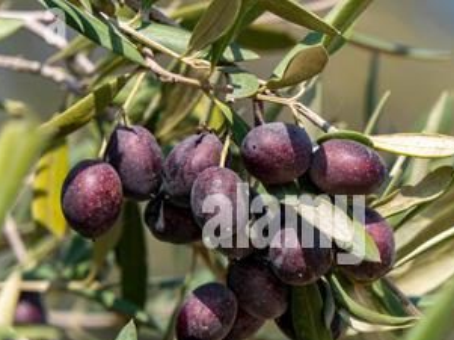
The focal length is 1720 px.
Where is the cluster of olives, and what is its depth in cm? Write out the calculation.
Pixel: (189, 216)
Edges: (65, 186), (394, 247)
Apparent size = √((394 − 65)² + (247 − 186)²) = 335 px
True size ≈ 10.0 cm
Distance from the camera = focal length × true size / apparent size = 1720 × 10.0 / 335 = 51.3 cm
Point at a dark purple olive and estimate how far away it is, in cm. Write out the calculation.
Pixel: (92, 198)
Edges: (89, 238), (94, 160)
Apparent size = √((94 − 89)² + (238 − 160)²) = 78 px
True size ≈ 2.3 cm
Distance from the camera = focal length × true size / apparent size = 1720 × 2.3 / 78 = 50.7 cm
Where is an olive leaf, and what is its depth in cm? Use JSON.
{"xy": [420, 144], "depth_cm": 51.6}
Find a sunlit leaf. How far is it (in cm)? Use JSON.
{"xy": [0, 186], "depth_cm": 39.9}
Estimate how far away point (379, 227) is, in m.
0.51
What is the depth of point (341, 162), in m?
0.49
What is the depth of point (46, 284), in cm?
68.0
